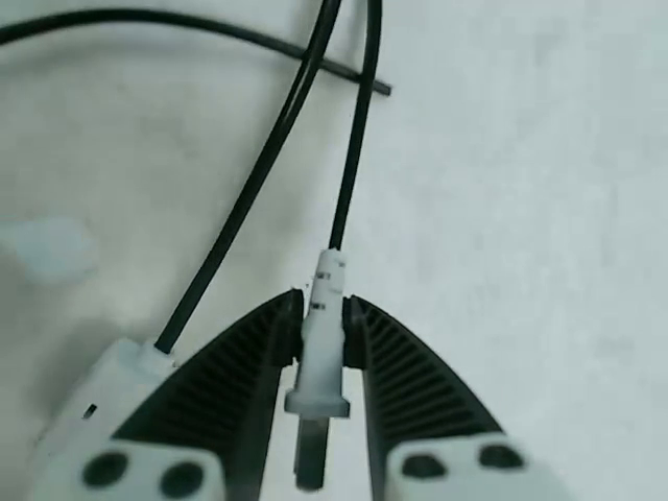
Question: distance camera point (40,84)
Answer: Approx. 144 millimeters

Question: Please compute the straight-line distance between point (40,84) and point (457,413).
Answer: Approx. 151 millimeters

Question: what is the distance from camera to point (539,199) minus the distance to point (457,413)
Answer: Approx. 65 millimeters

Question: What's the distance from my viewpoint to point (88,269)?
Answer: Approx. 158 millimeters

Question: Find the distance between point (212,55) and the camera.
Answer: Approx. 143 millimeters

